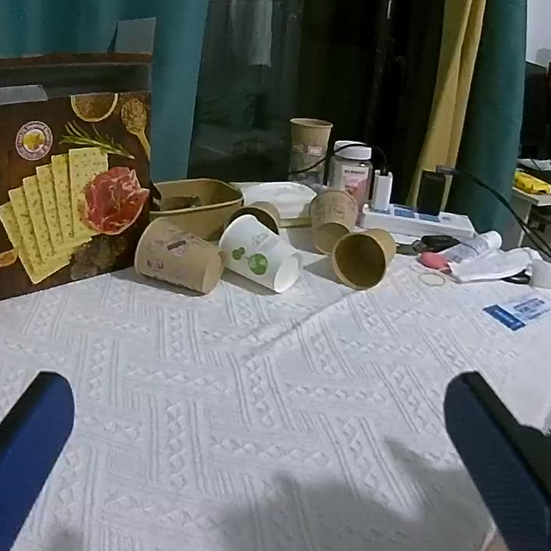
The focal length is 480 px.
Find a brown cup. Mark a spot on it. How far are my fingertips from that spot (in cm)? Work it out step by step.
Where the fingertips would meet: pixel (256, 364), depth ≈ 13.1 cm
Brown cup: pixel (169, 254), depth ≈ 52.5 cm
Ahead = object depth - fingertip depth = 52.5 - 13.1 = 39.4 cm
Right of the fingertips ≈ -9.8 cm
Down from the fingertips ≈ -2.0 cm
Total distance = sqrt(ahead^2 + right^2 + down^2) = sqrt(39.4^2 + (-9.8)^2 + (-2.0)^2) = 40.6 cm
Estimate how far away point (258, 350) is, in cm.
45.4
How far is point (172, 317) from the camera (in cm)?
49.5
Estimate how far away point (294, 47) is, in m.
1.446
